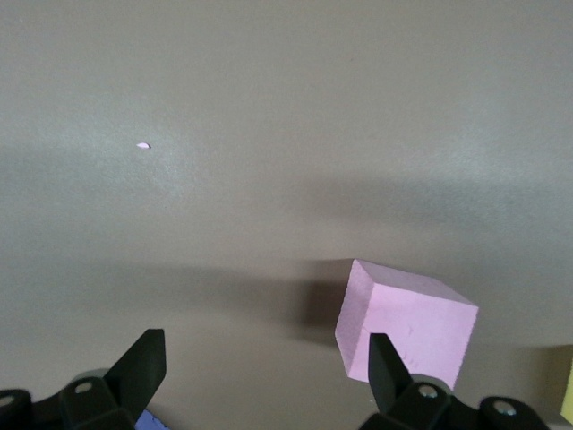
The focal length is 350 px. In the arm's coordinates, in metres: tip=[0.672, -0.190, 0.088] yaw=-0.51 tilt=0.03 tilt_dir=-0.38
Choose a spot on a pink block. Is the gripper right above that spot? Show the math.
Pink block: at (426, 318)
Going straight down, the gripper lands at: (272, 293)
Offset right in the image ≈ 0.090 m
Offset up in the image ≈ 0.000 m
Image right, in the arm's axes = (cos(yaw), sin(yaw)) = (cos(-0.51), sin(-0.51)) = (0.873, -0.488)
Image up, in the arm's axes = (-sin(yaw), cos(yaw)) = (0.488, 0.873)
Move = offset right × image right + offset up × image up = 0.090 × (0.873, -0.488) + 0.000 × (0.488, 0.873) = (0.079, -0.044) m
Goal = tip + move = (0.672, -0.190) + (0.079, -0.044) = (0.751, -0.234) m
Length of the move = √(0.079² + (-0.044)²) = 0.090 m
Lined up (within 0.02 m)? 0.090 ≥ 0.02, so no
